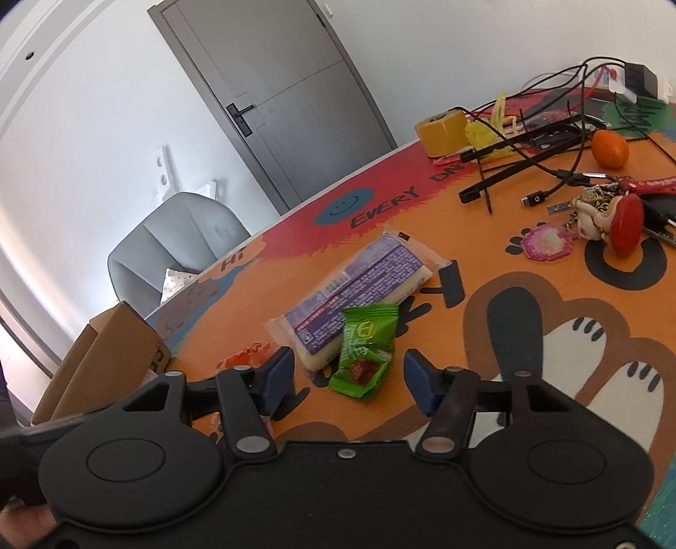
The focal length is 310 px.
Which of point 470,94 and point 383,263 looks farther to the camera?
point 470,94

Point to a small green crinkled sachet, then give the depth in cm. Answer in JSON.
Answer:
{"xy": [366, 349], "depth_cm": 18.5}

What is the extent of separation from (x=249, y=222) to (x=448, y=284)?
190.7cm

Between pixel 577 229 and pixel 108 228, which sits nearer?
pixel 577 229

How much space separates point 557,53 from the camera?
1.399 feet

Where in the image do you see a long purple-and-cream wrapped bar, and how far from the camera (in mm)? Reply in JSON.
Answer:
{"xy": [359, 287], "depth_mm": 226}

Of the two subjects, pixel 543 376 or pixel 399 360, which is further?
pixel 399 360

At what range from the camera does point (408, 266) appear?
230 millimetres

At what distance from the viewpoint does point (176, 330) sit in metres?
0.432

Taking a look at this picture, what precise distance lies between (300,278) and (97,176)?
2.095m

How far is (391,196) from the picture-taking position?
1.313ft

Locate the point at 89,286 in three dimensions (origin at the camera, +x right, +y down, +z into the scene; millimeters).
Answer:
(-1986, 59, 1836)

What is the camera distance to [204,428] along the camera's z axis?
217 millimetres

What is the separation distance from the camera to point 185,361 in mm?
343

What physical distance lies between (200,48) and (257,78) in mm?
435

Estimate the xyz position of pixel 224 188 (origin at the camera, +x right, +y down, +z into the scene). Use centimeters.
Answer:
(-76.7, -56.3, 181.9)

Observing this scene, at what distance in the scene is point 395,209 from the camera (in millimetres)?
365

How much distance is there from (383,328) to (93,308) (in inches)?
106.66

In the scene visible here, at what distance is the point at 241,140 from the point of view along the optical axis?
1710 mm
